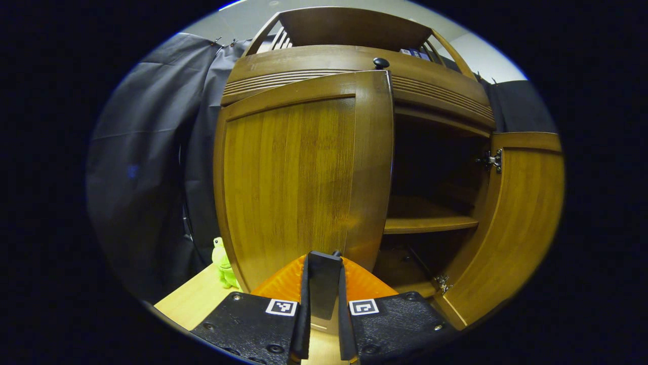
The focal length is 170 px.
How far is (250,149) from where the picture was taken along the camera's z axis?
19.5cm

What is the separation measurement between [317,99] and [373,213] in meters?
0.144

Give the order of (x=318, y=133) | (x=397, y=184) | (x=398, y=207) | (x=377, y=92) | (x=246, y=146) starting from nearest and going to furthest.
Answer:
(x=377, y=92), (x=318, y=133), (x=246, y=146), (x=398, y=207), (x=397, y=184)

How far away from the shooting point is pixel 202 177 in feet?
1.690

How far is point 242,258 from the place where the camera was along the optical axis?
240mm

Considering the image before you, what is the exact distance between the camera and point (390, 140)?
127 mm

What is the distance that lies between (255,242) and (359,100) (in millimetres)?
250

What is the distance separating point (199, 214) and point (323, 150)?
65.7cm

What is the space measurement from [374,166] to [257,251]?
0.712 feet

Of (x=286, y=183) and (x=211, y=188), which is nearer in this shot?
(x=286, y=183)

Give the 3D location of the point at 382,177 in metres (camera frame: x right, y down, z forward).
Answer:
(0.051, -0.006, 0.135)

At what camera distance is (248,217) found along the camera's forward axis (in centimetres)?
21.3

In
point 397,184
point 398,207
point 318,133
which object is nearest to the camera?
point 318,133

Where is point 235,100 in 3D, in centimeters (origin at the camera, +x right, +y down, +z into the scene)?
(-14.6, -15.6, 20.5)

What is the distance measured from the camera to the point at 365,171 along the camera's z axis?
0.465ft

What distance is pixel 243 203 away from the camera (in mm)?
212

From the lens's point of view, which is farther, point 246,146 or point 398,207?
point 398,207

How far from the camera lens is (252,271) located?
23.7 centimetres

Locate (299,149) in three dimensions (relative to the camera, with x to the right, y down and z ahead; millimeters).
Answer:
(-27, -43, 170)

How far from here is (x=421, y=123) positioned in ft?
0.757

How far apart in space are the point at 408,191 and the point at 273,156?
492mm

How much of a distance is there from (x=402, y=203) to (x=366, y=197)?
308mm

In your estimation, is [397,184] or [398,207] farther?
[397,184]
